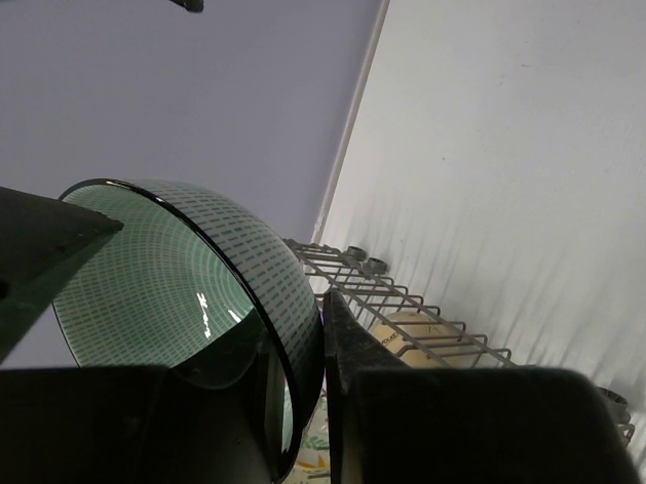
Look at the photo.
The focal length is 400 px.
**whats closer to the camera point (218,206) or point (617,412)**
point (218,206)

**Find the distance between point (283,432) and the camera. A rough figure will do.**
11cm

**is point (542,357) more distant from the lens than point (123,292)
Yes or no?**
yes

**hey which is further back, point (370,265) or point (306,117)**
point (306,117)

